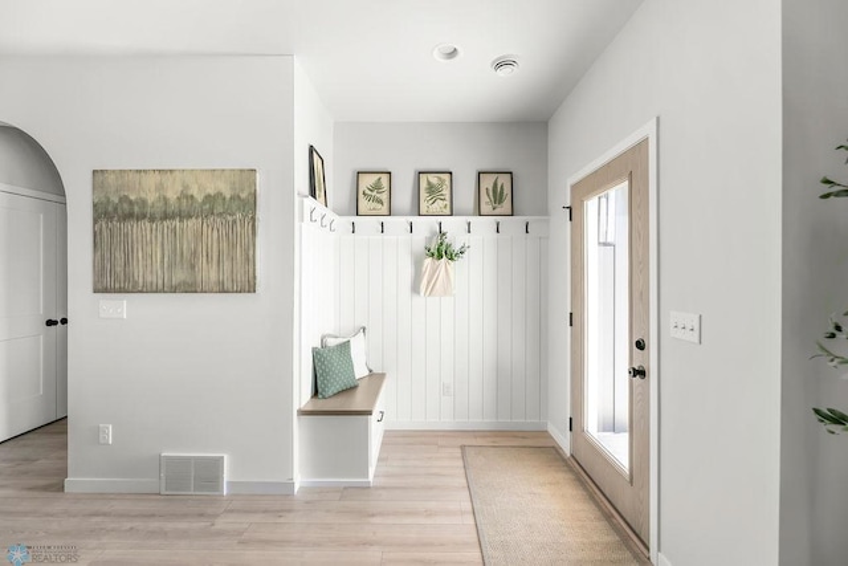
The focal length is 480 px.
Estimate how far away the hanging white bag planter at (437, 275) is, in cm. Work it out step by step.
Edge pixels: (437, 259), (437, 297)
Physical size ≈ 30.2 cm
Size in pixels = 297 - 259 = 38 px
Depth = focal length * physical size / size in pixels = 480 * 30.2 / 38 = 381.5 cm
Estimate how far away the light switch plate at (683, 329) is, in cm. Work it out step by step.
Edge pixels: (686, 312), (687, 341)
Physical size ≈ 11.4 cm
Size in pixels = sqrt((687 - 686)^2 + (341 - 312)^2) = 29 px
Depth = focal length * physical size / size in pixels = 480 * 11.4 / 29 = 188.7 cm
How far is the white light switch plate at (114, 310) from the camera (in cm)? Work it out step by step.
Edge pixels: (98, 309), (127, 309)
Physical size ≈ 17.0 cm
Size in pixels = 127 - 98 = 29 px
Depth = focal length * physical size / size in pixels = 480 * 17.0 / 29 = 281.4 cm
